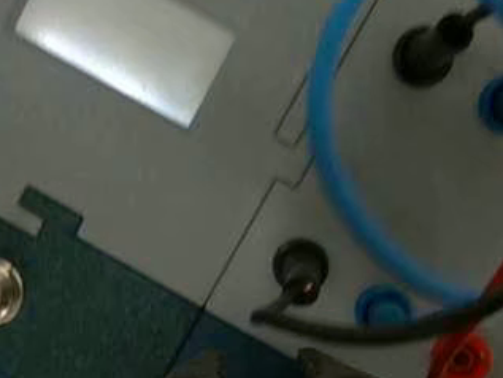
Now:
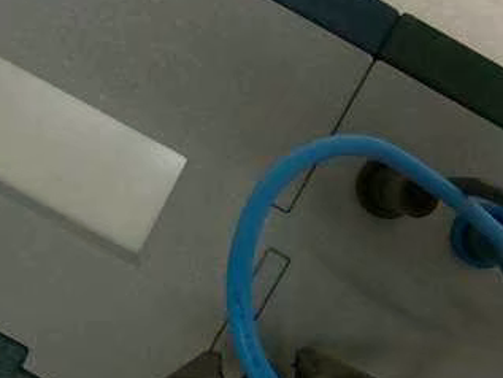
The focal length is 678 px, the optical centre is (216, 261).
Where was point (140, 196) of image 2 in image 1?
[192, 70]
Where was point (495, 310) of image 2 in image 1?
out of view
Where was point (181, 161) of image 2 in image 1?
[231, 36]
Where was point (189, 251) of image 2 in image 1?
[236, 122]
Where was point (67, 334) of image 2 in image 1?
[120, 202]
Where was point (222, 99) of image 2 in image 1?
out of view
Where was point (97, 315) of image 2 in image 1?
[149, 184]
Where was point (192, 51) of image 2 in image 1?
out of view
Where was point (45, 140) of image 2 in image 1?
[106, 18]
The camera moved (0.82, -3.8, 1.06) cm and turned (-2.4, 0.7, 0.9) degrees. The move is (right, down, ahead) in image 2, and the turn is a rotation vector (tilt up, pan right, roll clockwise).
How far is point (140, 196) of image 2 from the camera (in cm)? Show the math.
In image 1: (192, 70)
Lens distortion: small
Without the rotation = (192, 70) rotated by (2.4, -0.7, -0.9) degrees = (180, 39)
Parallax in y = 39 - 196 = -157 px
Pixels from centre = 39 - 261 = -222 px
Depth = (focal length * move down - pixels from centre * move ahead) / parallax = (678 * (-3.8) - (-222) * 1.06) / (-157) = (-2576.4 - (-235.32)) / (-157) = -2341.08 / (-157) = 14.9 cm
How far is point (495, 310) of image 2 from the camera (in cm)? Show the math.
In image 1: out of view, so can't triangulate
Depth: about 14.7 cm
